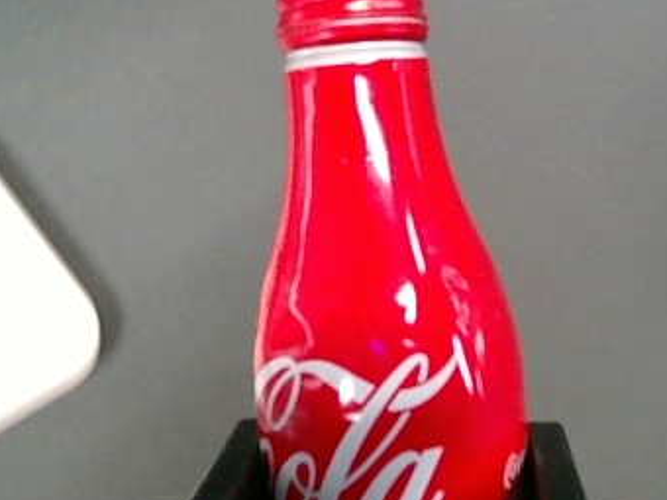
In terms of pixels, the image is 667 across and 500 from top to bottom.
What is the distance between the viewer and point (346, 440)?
12.8 centimetres

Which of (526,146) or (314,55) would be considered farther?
(526,146)

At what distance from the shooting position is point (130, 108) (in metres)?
0.412

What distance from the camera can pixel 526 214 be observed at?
419mm

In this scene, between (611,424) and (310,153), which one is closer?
(310,153)

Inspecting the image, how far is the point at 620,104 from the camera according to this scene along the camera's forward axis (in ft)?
1.317

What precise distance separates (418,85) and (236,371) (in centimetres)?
33.6

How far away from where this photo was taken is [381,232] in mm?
129

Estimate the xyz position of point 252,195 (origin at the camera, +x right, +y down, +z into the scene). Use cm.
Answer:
(-4.3, -3.0, 42.1)

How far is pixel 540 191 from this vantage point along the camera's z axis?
1.364 ft

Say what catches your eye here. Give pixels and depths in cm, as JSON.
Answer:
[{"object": "red coke bottle", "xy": [381, 357], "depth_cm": 12.5}]

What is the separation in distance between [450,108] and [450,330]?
29.6 centimetres

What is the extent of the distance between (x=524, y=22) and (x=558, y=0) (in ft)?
0.071

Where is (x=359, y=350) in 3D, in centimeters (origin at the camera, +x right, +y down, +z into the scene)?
(0.5, 1.6, 12.7)

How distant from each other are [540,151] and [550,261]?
0.065 m

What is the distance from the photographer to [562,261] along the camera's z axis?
42.6 cm

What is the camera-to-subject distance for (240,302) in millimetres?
437

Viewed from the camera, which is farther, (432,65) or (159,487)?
(159,487)
